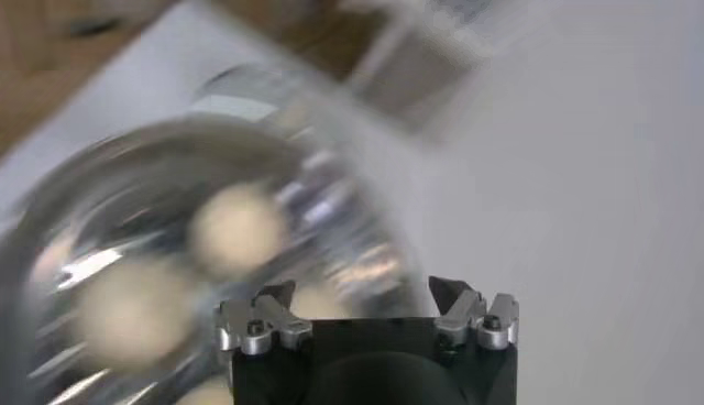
[INFO] depth to the steamer seen at (176, 198): 0.305 m.
[INFO] depth at the surface at (653, 188): 0.500 m.
[INFO] range to the surface at (276, 374): 0.133 m.
[INFO] 3D dist the steamer seen at (176, 198) to the surface at (276, 374): 0.222 m.
